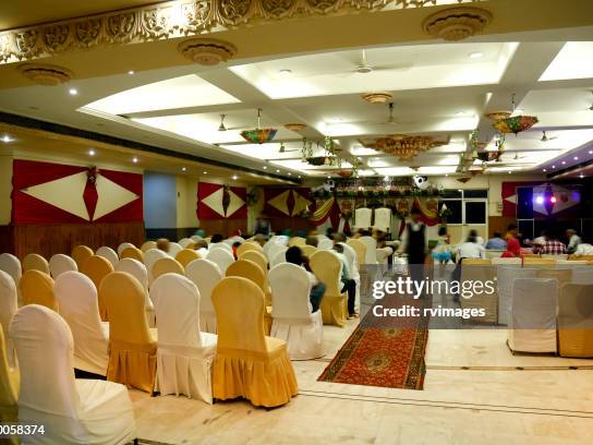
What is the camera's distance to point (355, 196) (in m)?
18.7

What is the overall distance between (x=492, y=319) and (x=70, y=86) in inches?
249

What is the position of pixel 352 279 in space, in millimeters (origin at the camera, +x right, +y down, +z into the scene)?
(879, 895, 7107)

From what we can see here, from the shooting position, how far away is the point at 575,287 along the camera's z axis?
490 centimetres

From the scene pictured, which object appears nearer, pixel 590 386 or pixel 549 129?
pixel 590 386

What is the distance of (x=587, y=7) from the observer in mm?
3147

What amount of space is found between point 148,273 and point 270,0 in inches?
172

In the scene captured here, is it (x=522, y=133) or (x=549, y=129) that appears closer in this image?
(x=549, y=129)

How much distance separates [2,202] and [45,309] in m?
8.45

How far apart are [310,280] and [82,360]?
90.2 inches

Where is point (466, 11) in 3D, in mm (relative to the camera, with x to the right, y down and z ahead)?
(1213, -1508, 3243)

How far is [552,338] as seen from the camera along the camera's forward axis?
193 inches

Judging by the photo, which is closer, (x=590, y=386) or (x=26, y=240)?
(x=590, y=386)

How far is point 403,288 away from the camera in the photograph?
30.7 ft

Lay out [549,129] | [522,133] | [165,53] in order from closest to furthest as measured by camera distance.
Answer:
[165,53] < [549,129] < [522,133]

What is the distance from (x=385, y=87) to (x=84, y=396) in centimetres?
533

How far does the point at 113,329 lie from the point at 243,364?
48.3 inches

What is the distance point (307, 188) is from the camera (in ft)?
70.2

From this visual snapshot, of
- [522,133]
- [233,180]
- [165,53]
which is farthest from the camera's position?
[233,180]

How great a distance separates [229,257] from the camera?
6738 millimetres

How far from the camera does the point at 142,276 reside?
522cm

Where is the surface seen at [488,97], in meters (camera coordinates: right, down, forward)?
(2.82, -1.83, 6.65)

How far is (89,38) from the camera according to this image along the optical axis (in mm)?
3843
